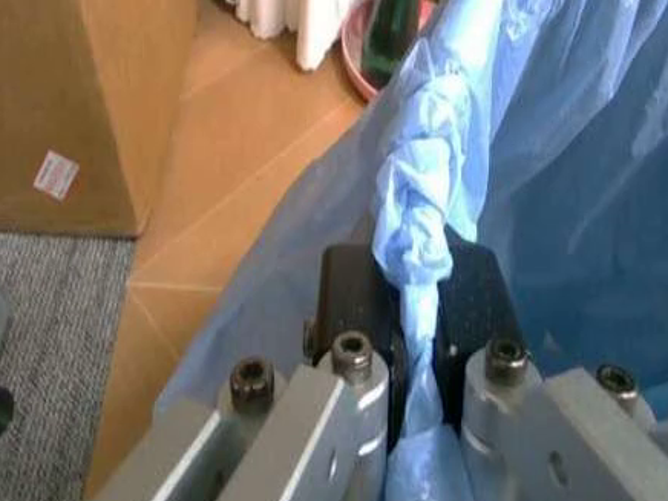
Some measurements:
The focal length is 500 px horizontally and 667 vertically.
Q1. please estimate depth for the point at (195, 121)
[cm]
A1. 64.6

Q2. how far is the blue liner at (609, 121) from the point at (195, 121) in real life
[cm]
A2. 54.5

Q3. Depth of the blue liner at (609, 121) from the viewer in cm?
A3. 19.1

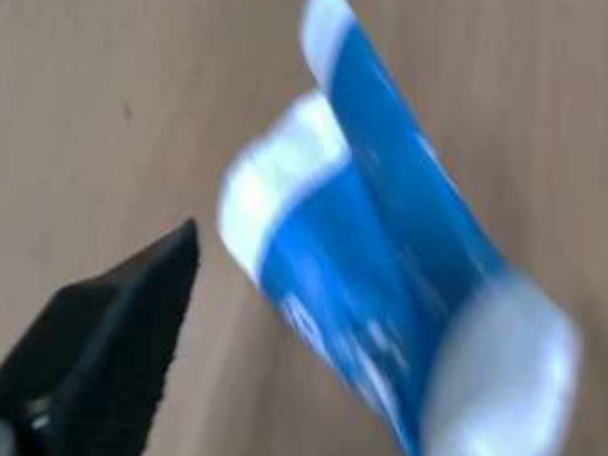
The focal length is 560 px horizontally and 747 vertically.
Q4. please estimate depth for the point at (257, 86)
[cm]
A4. 25.8

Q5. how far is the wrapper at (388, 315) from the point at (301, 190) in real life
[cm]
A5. 4.6

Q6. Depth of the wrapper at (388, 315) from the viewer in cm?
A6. 18.1

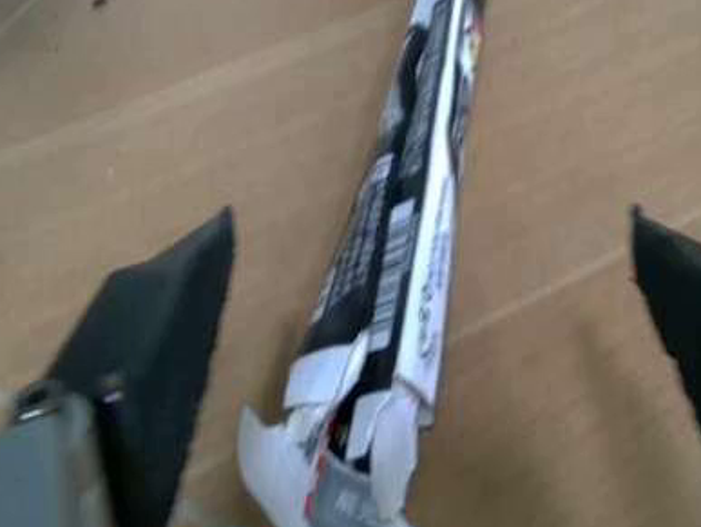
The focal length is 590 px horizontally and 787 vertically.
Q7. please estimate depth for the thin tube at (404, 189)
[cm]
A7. 17.6

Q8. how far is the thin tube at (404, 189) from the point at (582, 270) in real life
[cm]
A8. 6.5

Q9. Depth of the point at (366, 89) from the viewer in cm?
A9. 25.6

